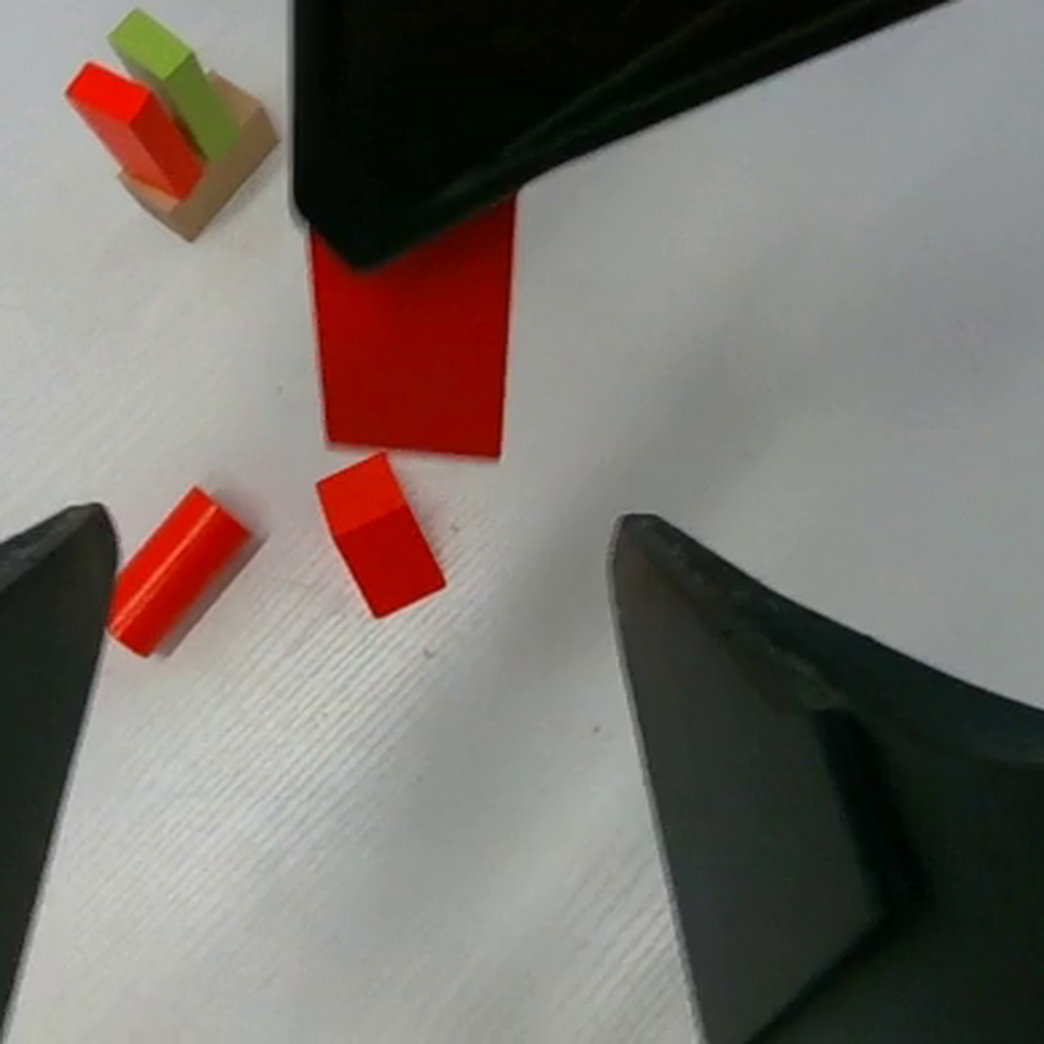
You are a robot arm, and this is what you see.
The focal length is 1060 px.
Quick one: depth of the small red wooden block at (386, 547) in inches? 12.4 inches
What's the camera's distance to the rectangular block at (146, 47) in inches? 12.0 inches
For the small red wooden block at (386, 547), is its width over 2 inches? no
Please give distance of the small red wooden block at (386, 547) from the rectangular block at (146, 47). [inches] 6.4 inches
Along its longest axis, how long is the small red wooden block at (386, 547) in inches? 1.8 inches
